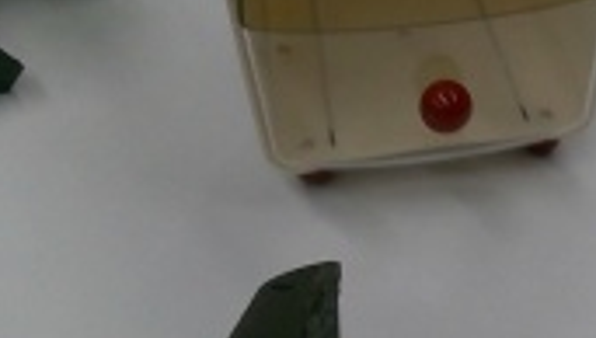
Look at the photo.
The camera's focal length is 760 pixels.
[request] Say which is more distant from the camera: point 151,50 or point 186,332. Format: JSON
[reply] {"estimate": "point 151,50"}
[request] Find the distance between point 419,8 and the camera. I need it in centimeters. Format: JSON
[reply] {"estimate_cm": 24.9}
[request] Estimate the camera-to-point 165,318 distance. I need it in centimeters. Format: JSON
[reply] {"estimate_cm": 27.1}
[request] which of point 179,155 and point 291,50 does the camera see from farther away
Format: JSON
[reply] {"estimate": "point 179,155"}
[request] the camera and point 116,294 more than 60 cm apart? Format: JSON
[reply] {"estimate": false}
